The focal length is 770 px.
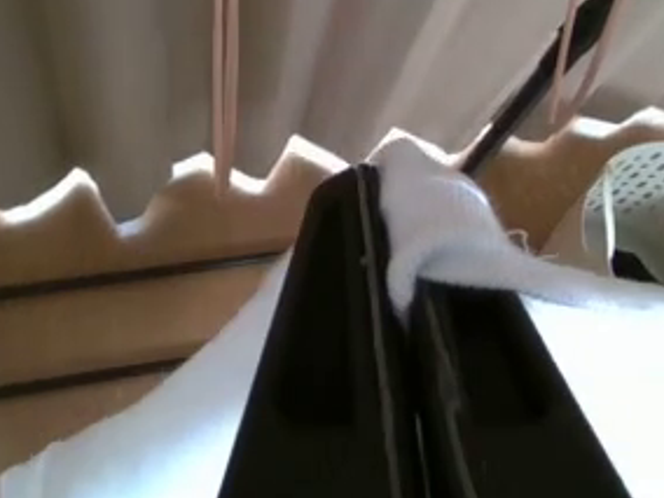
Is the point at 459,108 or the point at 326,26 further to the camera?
the point at 459,108

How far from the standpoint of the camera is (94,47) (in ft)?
3.001

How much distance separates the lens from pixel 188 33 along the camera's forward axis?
101.4 centimetres

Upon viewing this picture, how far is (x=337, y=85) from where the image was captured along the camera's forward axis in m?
1.239

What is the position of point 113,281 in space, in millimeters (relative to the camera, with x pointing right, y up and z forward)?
(-372, -54, 1298)

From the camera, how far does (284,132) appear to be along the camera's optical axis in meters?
1.308

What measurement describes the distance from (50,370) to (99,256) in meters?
0.209

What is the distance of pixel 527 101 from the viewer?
75.3 centimetres

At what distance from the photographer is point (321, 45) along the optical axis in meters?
1.154

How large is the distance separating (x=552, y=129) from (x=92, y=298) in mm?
927

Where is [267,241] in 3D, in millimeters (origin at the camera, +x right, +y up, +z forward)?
(-117, 14, 1386)

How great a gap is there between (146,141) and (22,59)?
239 millimetres

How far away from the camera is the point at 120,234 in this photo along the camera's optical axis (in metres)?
1.334

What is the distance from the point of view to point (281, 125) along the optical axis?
1.255 meters

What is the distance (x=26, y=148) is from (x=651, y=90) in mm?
1141

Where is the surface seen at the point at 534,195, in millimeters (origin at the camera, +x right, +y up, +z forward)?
(407, 110, 1540)

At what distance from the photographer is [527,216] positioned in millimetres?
1519

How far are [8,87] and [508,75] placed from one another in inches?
29.95

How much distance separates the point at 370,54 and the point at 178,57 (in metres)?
0.282
